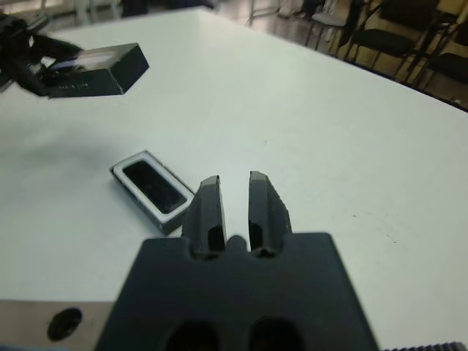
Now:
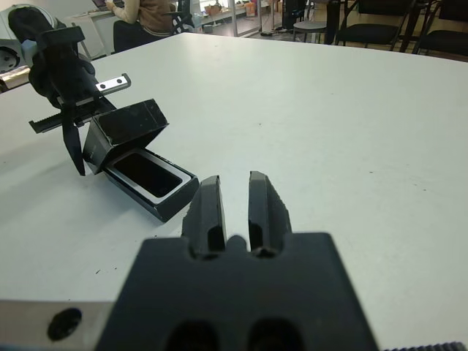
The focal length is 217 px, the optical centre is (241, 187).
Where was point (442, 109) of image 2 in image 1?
[431, 161]
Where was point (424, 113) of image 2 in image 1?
[414, 163]
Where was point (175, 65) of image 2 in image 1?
[187, 50]
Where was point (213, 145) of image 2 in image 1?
[218, 160]
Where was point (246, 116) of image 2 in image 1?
[253, 132]
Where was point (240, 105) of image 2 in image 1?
[249, 117]
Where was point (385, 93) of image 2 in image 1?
[384, 133]
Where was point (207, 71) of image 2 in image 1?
[219, 66]
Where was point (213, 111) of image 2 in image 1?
[222, 119]
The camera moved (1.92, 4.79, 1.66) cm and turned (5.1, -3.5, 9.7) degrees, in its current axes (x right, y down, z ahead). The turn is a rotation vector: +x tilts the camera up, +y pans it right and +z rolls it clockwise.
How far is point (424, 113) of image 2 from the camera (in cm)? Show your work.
Match in image 1: (414, 163)
Lens distortion: small
Corrected for the turn = (414, 163) rotated by (-5.1, 3.5, -9.7) degrees = (429, 151)
Shift in y = 151 − 113 = 38 px
Pixels from centre = 151 − 187 = -36 px
Depth = (focal length × move down − pixels from centre × move ahead) ÷ shift = (217 × 4.79 − (-36) × 1.66) ÷ 38 = (1039.43 − (-59.76)) ÷ 38 = 1099.19 ÷ 38 = 28.9 cm
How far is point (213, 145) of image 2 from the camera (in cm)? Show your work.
Match in image 1: (218, 160)
Lens distortion: small
Corrected for the turn = (218, 160) rotated by (-5.1, 3.5, -9.7) degrees = (229, 183)
Shift in y = 183 − 145 = 38 px
Pixels from centre = 183 − 187 = -4 px
Depth = (focal length × move down − pixels from centre × move ahead) ÷ shift = (217 × 4.79 − (-4) × 1.66) ÷ 38 = (1039.43 − (-6.64)) ÷ 38 = 1046.07 ÷ 38 = 27.5 cm
